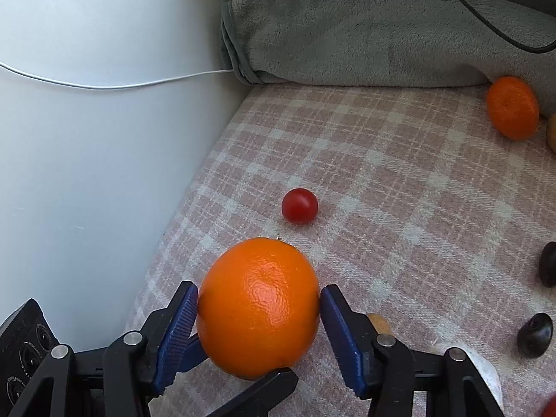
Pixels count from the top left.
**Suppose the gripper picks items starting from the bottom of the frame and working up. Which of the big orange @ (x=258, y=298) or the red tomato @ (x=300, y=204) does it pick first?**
the big orange

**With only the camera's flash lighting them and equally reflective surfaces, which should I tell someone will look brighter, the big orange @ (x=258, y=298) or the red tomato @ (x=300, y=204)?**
the big orange

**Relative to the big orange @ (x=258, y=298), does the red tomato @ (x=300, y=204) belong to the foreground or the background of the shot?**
the background

